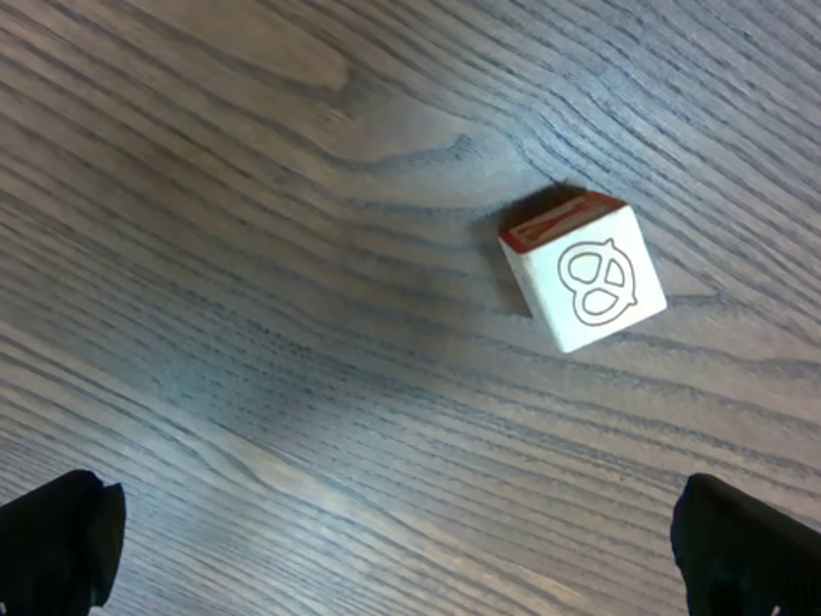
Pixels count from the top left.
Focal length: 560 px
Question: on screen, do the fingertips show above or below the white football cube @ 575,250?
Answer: below

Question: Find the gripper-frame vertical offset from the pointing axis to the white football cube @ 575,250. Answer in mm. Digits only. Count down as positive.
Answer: -24

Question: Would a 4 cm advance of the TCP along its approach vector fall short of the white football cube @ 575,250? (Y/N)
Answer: Y

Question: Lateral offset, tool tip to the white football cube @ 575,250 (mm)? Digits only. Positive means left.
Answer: -50

